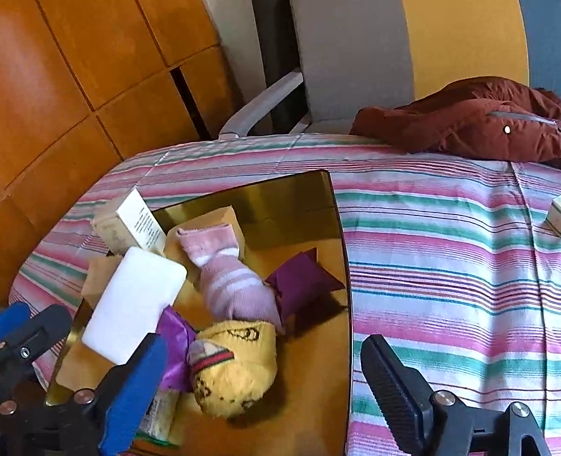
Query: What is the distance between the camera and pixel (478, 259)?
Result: Roughly 23.2 cm
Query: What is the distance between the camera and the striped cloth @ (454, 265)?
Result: Roughly 23.2 cm
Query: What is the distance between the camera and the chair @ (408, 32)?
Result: Roughly 66.4 cm
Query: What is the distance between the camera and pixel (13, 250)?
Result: Roughly 56.3 cm
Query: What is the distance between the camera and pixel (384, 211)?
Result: Roughly 30.5 cm
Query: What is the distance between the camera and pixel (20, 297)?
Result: Roughly 41.5 cm
